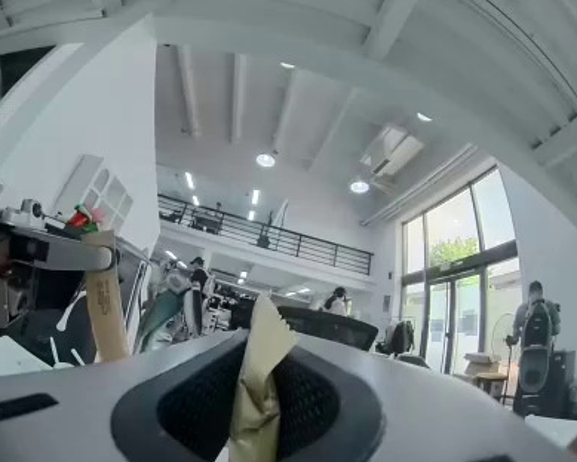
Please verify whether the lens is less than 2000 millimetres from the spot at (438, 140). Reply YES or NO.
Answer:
NO
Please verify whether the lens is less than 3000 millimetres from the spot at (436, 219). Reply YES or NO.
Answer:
NO
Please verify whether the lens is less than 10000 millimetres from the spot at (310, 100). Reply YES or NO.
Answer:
YES
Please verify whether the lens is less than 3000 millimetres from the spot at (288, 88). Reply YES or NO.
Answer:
NO
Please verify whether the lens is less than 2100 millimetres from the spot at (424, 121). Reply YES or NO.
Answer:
NO
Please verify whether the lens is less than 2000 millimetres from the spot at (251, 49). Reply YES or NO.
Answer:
YES
